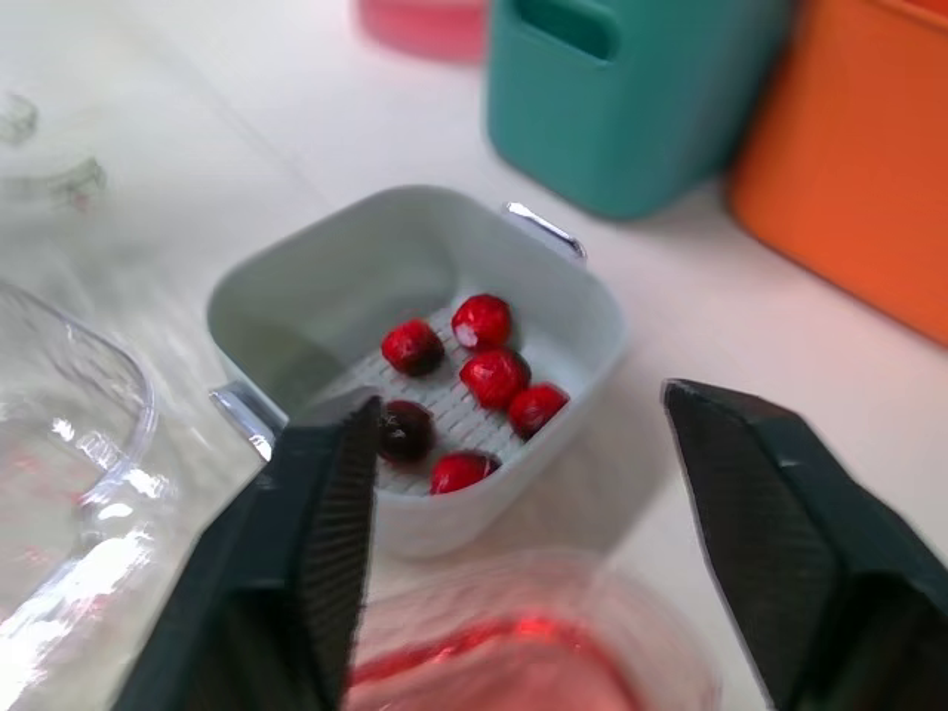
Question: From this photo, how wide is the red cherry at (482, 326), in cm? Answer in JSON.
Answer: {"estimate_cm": 3.1}

